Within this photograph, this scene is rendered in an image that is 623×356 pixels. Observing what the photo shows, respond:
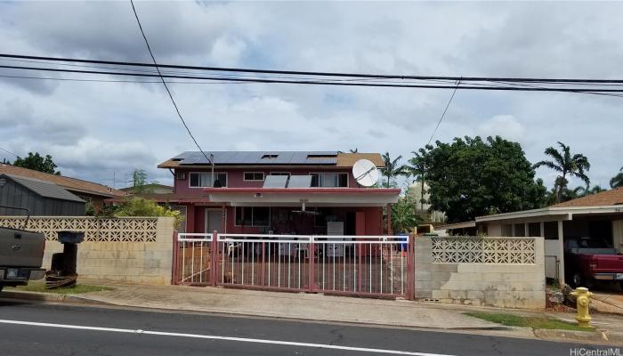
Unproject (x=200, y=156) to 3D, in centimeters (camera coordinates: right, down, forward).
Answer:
(-676, -133, 3056)

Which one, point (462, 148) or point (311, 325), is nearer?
point (311, 325)

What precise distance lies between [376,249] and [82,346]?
283 inches

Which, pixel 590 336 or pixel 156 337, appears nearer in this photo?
pixel 156 337

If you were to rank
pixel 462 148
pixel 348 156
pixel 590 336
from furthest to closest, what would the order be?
pixel 462 148
pixel 348 156
pixel 590 336

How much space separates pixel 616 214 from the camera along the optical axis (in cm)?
1769

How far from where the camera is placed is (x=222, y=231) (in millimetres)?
24297

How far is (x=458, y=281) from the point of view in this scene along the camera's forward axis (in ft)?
38.6

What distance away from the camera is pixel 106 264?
498 inches

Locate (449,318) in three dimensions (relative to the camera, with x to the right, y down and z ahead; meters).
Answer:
(2.73, 2.77, 9.90)

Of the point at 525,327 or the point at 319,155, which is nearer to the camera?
the point at 525,327

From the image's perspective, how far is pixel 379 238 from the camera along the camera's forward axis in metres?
11.7

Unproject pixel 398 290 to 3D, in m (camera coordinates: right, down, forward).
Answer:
(2.09, 2.71, 12.08)

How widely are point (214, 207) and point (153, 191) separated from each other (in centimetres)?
687

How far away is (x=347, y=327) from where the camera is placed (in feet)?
28.6

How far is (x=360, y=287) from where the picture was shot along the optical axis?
1176 centimetres

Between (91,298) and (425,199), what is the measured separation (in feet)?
122

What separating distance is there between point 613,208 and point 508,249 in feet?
19.8

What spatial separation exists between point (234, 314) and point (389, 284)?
443 cm

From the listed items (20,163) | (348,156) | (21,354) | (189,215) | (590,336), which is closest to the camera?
(21,354)

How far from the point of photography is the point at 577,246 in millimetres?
17031

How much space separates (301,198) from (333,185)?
11167mm

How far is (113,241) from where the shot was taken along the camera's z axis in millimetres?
12703
